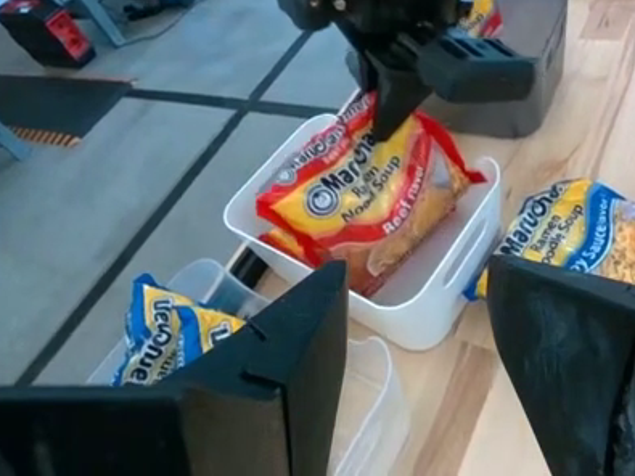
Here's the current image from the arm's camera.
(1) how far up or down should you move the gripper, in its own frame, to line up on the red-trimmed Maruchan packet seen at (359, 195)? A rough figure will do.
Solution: Down 7cm
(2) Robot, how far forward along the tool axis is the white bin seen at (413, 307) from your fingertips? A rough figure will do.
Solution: 20cm
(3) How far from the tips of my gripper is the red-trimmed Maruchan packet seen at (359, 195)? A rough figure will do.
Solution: 27cm
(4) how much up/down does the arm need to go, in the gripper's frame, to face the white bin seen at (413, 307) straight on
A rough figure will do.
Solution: Down 13cm
